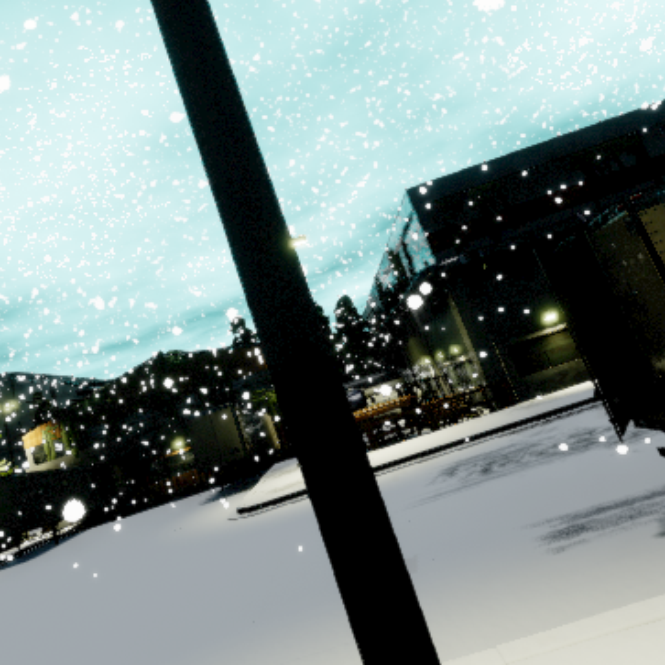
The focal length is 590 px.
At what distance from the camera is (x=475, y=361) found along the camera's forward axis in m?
28.4

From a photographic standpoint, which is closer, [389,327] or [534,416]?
[534,416]

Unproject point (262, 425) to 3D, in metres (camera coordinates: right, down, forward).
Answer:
(-4.74, 5.88, 38.67)

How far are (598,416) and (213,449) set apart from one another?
17.7 metres

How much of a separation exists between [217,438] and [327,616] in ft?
70.5

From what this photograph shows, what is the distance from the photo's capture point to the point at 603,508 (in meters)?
10.2

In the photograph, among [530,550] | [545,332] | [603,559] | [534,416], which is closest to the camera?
[603,559]

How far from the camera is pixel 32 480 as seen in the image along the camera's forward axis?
31.0 meters

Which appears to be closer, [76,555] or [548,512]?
[548,512]

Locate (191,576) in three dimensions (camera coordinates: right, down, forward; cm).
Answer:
(-345, 571, 1436)

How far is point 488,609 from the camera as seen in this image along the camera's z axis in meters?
7.73

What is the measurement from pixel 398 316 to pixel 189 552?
2298 centimetres

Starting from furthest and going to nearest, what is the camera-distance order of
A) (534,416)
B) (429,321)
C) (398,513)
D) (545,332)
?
(429,321) > (545,332) > (534,416) > (398,513)

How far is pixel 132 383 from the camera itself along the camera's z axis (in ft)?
148

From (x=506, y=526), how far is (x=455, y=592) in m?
2.61

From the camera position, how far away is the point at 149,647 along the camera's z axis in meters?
10.00

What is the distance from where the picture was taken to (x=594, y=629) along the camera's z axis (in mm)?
5868

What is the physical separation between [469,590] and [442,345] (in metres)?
27.2

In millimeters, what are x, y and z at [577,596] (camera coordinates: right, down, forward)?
(2653, 2875, 7380)

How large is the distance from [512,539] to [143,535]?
18757 millimetres

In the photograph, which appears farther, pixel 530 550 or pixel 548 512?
pixel 548 512

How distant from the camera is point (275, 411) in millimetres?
44813

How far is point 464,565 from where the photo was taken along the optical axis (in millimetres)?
9507
